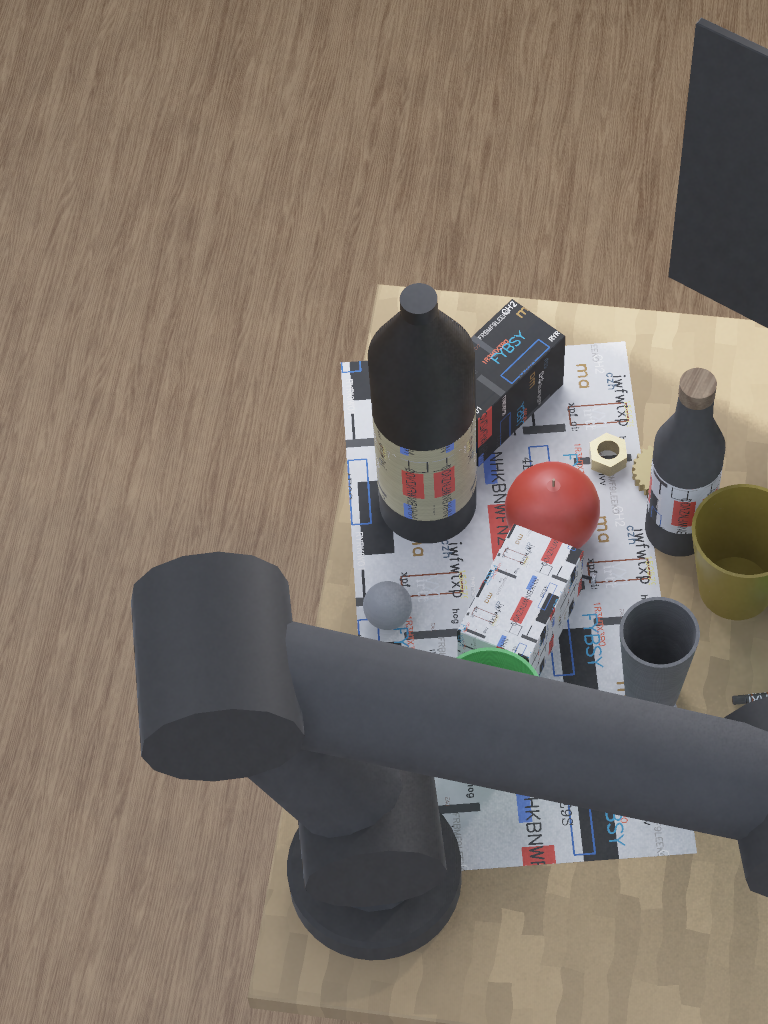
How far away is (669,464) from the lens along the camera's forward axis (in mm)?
1946

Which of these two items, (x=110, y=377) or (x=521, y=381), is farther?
(x=110, y=377)

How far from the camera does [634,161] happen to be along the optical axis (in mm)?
3278

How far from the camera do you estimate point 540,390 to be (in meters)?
2.125

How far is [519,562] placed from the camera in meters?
1.980

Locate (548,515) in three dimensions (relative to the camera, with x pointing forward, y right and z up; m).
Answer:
(2.009, 0.142, -0.003)

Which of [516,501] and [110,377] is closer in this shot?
[516,501]

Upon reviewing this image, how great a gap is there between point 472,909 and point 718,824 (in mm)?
322

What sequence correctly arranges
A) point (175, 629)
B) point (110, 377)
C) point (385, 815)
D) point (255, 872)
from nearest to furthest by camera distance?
point (175, 629), point (385, 815), point (255, 872), point (110, 377)

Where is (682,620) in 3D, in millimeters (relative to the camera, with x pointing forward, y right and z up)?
(1925, 247, -90)

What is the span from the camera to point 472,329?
86.54 inches

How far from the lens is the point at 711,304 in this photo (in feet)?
10.325

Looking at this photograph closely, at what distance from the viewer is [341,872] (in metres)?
1.745

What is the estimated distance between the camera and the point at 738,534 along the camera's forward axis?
2.031 metres

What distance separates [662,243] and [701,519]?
1.281 meters

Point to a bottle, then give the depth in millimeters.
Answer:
(684, 465), 1939 millimeters

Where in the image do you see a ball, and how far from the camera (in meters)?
[387,605], 2.004 meters

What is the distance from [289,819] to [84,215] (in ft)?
4.985

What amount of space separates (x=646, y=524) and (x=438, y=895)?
0.402 m
